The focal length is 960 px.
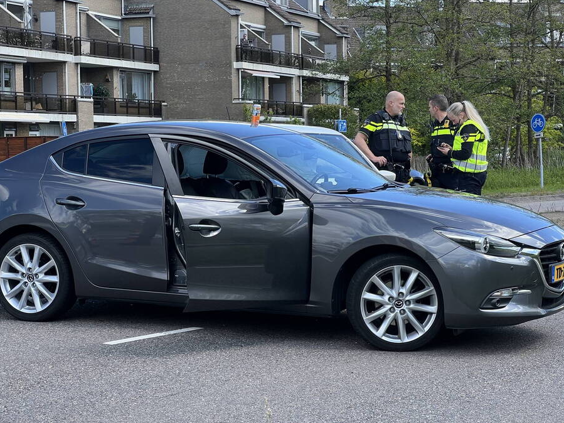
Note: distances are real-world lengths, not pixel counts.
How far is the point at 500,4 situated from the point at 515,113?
14.7 feet

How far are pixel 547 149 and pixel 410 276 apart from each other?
119ft

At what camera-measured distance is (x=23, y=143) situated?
36343mm

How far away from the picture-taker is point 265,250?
6530mm

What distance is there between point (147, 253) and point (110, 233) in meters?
0.36

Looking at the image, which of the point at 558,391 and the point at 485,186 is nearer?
the point at 558,391

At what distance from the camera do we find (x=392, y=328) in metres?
6.39

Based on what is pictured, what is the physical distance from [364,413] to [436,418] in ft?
1.21

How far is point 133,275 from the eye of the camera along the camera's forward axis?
7.05m

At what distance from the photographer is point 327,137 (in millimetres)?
7943

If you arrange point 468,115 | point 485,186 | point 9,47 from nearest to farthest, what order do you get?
point 468,115, point 485,186, point 9,47

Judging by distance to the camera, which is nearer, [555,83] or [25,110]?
[555,83]

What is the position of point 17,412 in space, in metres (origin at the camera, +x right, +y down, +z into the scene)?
(-1.40, 1.06, 5.04)

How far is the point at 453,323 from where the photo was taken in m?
6.20

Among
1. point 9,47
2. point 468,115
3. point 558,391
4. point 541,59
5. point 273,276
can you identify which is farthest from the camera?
point 9,47

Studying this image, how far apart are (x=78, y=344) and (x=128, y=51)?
1897 inches

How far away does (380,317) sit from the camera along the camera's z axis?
637cm

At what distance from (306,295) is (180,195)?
1199 mm

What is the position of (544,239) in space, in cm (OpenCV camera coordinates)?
(174, 19, 637)

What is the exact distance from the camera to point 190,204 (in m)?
6.79

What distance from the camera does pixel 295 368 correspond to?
5.99 m

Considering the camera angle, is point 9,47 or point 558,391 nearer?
point 558,391

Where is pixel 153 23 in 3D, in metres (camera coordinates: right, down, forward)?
(-7.41, -10.83, 55.00)
